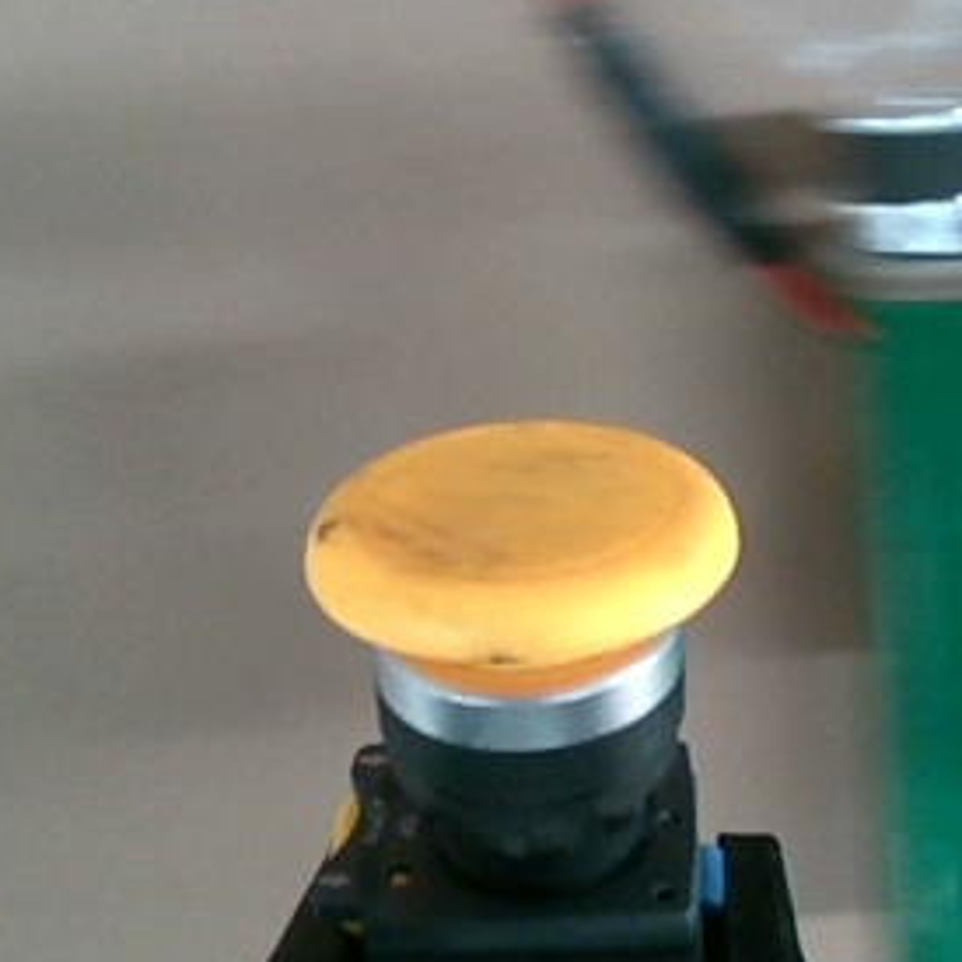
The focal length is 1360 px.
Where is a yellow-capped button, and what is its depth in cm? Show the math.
Position in the image: (526, 550)
Opposite edges: (306, 557), (732, 557)
Apparent size = 732 - 306 = 426 px
Actual size ≈ 3.8 cm
Depth = focal length * actual size / apparent size = 1360 * 3.8 / 426 = 12.1 cm
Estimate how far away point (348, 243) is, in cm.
25.9
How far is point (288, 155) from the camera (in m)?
0.253
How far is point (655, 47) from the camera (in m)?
0.249
